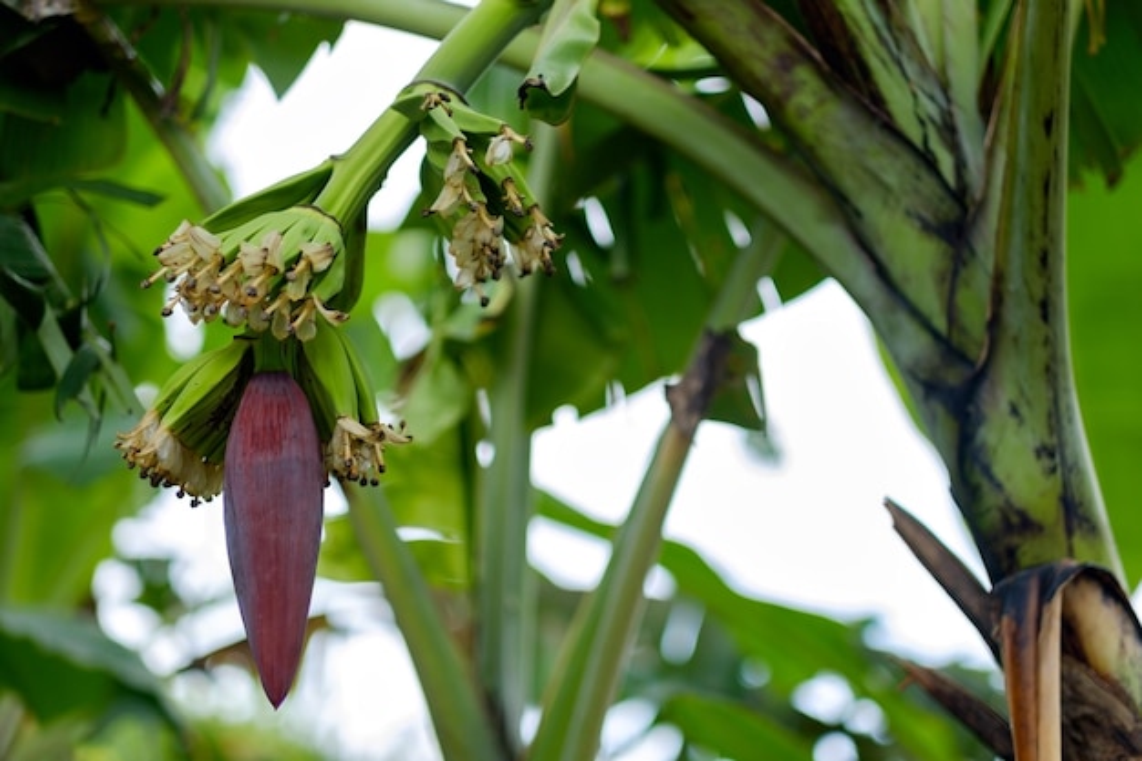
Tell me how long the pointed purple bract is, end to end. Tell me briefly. 0.20 metres, roughly.
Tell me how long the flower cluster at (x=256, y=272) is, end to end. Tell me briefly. 0.12 metres, roughly.
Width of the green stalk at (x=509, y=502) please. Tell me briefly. Around 0.06 metres across.
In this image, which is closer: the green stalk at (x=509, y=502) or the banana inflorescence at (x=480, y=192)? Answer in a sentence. The banana inflorescence is nearer.
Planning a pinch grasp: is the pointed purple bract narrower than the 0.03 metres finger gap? No
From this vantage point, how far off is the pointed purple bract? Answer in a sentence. I'd say 1.24 metres.
